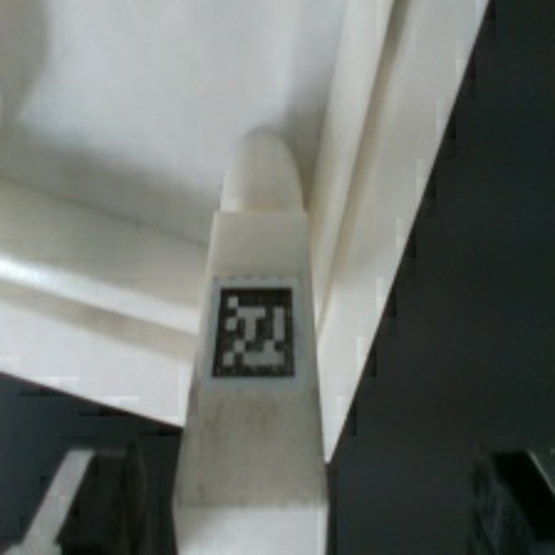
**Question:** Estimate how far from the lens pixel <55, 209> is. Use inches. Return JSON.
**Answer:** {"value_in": 6.0}

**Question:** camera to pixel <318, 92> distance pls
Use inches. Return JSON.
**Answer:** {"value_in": 5.9}

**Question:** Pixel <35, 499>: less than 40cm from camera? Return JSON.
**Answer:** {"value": true}

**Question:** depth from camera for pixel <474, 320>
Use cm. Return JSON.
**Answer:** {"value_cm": 19.3}

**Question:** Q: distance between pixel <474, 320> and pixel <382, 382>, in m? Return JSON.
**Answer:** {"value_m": 0.047}

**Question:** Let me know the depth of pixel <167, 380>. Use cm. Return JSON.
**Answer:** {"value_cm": 15.4}

